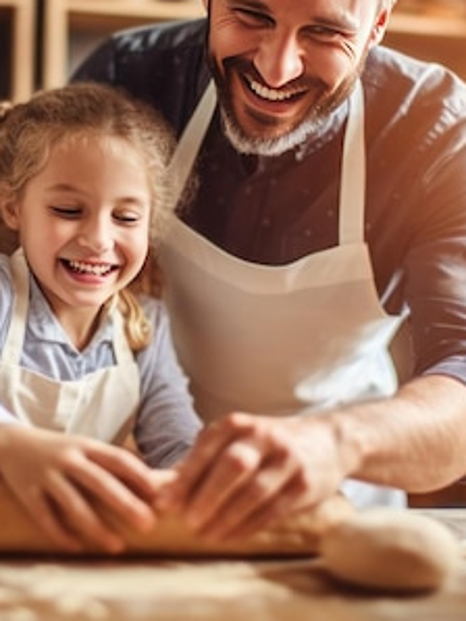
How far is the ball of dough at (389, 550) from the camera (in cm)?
79.2
